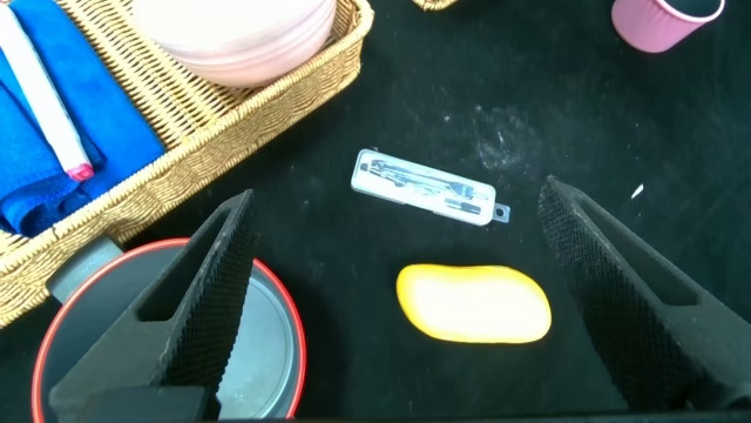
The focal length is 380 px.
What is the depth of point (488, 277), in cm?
28.4
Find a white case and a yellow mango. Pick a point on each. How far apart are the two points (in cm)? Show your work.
White case: pixel (421, 187), depth ≈ 32.7 cm
Yellow mango: pixel (473, 302), depth ≈ 27.3 cm
Offset across the image ≈ 9.1 cm
Depth offset = 32.7 − 27.3 = 5.4 cm
Straight-line distance = √(offset across the image² + depth offset²) = √(9.1² + 5.4²) = 10.6 cm
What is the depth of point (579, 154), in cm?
37.3
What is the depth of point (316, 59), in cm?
28.0
